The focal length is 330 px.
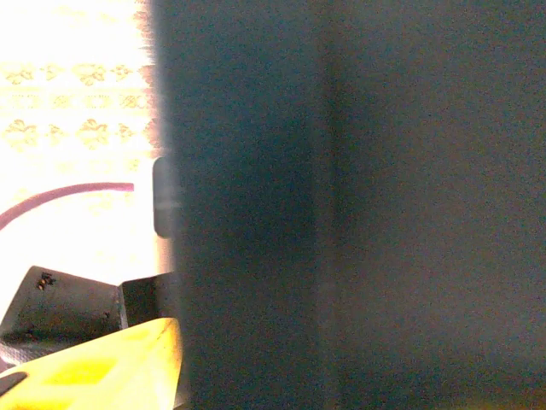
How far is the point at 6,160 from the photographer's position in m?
0.671

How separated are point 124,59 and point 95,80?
0.257ft

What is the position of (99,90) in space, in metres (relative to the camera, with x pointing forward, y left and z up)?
(0.722, 0.385, 0.250)

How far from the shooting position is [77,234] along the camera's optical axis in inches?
27.35

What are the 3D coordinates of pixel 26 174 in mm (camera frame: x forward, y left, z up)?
(679, 513, 62)

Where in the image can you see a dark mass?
(358, 205)

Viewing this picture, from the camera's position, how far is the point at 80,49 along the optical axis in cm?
69.6

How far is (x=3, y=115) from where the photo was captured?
2.214 feet

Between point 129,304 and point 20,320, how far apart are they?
81mm

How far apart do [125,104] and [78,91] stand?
0.326ft

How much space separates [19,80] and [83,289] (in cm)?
70.6

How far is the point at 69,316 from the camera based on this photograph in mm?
193

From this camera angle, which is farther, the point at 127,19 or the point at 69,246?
the point at 69,246

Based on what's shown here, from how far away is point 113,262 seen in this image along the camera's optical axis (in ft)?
2.324

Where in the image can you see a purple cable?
(60, 193)

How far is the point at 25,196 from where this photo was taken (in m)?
0.675

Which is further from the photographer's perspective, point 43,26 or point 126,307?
point 43,26

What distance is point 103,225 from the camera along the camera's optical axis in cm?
70.8

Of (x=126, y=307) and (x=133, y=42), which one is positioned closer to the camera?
(x=126, y=307)
